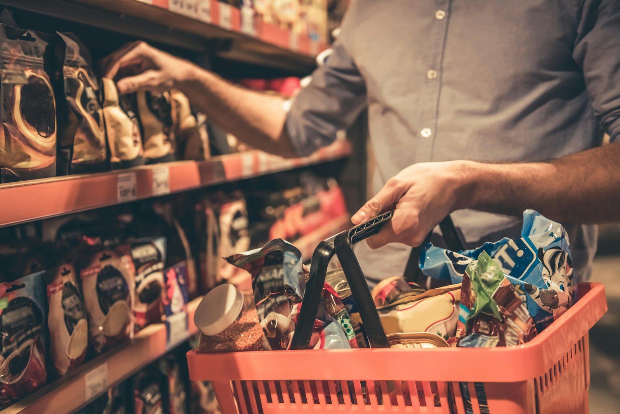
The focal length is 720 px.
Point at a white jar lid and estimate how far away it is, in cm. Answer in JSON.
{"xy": [218, 309], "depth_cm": 70.1}
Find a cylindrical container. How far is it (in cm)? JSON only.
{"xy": [228, 321], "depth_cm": 69.3}
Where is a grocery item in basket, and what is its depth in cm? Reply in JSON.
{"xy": [520, 266], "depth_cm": 73.7}
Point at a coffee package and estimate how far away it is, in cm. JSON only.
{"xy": [77, 109], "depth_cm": 86.1}
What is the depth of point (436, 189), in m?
0.73
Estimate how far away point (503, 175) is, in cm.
77.9
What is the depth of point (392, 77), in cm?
97.8
